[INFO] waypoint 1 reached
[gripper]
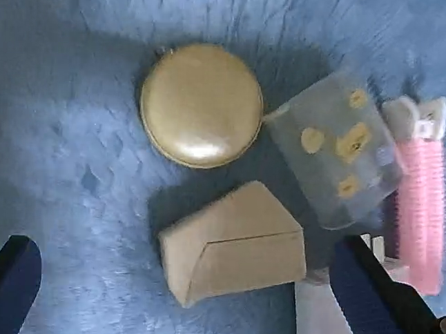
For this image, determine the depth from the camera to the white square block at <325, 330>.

165 mm

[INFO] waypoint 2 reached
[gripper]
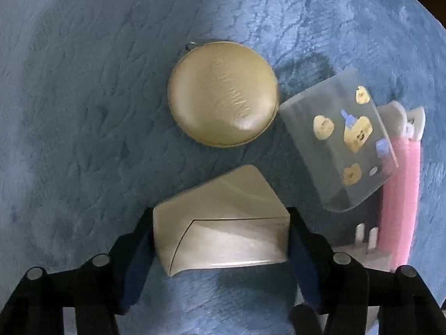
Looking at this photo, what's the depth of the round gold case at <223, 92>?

110 mm

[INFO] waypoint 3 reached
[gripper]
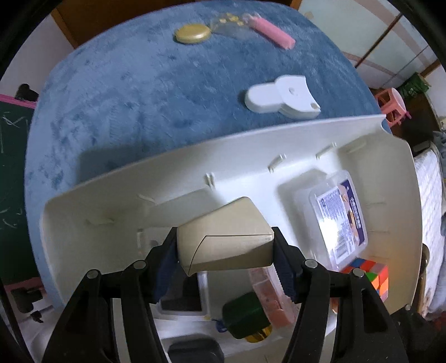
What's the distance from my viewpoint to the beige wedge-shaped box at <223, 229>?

98 mm

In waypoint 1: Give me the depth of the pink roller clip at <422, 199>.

186 mm

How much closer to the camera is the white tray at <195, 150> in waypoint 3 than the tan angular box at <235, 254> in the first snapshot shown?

87 mm

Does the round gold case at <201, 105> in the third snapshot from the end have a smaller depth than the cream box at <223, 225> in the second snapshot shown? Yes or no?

No

